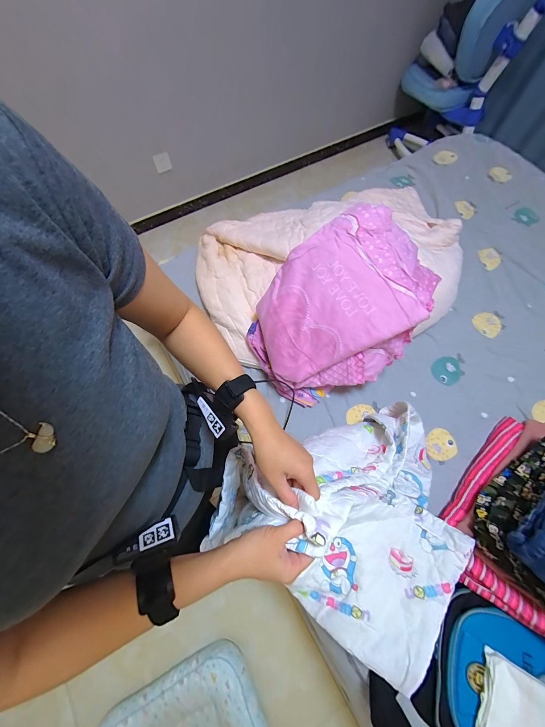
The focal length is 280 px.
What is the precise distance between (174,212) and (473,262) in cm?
205.9

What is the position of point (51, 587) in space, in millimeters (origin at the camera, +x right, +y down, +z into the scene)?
(-171, 173, 216)

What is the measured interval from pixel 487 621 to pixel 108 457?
0.881m

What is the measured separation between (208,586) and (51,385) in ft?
0.904

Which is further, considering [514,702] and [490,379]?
[490,379]

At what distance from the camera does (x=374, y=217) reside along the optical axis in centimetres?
68.4

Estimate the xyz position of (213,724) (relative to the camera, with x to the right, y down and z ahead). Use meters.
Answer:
(-0.200, 1.222, 0.944)

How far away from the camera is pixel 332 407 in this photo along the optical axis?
2.822 ft

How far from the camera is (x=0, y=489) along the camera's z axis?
171mm

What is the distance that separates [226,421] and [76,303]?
24.8cm

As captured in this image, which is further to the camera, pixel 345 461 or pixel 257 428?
pixel 345 461

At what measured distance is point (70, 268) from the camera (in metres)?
0.193

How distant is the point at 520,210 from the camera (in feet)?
3.664

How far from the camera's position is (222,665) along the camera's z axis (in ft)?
3.112

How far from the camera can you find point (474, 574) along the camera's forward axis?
64.2 cm

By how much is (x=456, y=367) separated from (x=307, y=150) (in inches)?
82.00

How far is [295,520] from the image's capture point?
1.173 feet

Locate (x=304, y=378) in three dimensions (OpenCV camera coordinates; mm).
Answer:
(88, 42, 771)

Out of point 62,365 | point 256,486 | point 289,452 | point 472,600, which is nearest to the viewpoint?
point 62,365

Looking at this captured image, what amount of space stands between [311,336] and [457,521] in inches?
23.64

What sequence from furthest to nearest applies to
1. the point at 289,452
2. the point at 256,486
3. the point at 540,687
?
the point at 540,687
the point at 256,486
the point at 289,452

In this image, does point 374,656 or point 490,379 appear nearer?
point 374,656

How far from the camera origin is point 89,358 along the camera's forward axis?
0.696 ft
